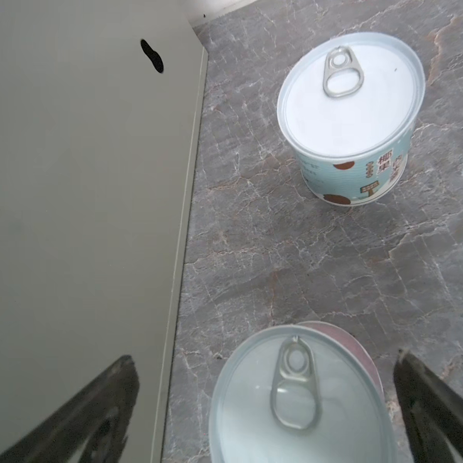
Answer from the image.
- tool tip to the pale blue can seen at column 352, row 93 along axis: 92 mm
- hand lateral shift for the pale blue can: Right 48 mm
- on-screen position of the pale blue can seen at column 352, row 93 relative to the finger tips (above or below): Above
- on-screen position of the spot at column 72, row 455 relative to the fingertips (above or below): Below
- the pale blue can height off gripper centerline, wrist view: Up 82 mm
